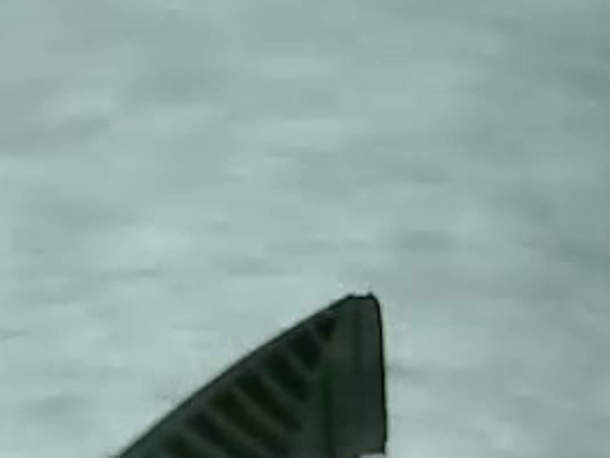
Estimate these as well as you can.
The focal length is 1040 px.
depth at point column 415, row 178 (meters): 0.181
farther of point column 410, row 452 and point column 535, row 104: point column 410, row 452
3D distance between point column 415, row 178 and point column 410, row 452 (meters): 0.058
3D dist point column 535, row 104 to point column 576, row 277 (meters): 0.034
Distance (point column 454, row 201, point column 180, row 392) (meters): 0.065
